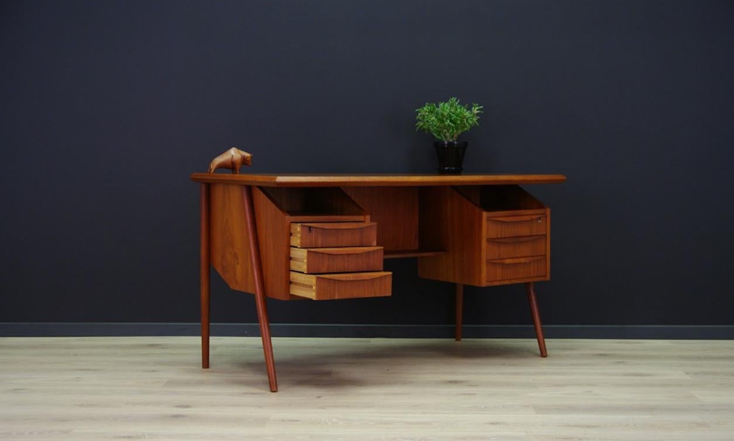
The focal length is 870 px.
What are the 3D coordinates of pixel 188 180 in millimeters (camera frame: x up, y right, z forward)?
(158, -709, 3440)

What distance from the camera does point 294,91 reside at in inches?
135

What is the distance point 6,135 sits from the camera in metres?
3.43

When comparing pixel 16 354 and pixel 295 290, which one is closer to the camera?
pixel 295 290

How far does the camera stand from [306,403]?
2.49 m

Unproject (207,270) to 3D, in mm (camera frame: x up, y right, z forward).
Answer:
(-168, -541, 2930)

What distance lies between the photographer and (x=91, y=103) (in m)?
3.43

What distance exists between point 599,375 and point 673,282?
814mm

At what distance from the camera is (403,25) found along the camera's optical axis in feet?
11.2

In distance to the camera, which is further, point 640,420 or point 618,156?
point 618,156

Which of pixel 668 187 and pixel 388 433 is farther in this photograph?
pixel 668 187

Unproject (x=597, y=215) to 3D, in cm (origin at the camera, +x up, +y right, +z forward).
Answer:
(2, 92, 344)

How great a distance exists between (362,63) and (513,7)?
2.08ft

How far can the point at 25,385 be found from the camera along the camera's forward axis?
2665mm

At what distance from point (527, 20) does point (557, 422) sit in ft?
5.69

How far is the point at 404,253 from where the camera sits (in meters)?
2.97

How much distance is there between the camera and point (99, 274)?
11.3 ft

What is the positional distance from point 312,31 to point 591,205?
1.30 meters

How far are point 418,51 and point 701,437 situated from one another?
186 cm

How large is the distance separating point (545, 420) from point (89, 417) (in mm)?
1217

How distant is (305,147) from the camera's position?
3.43 m
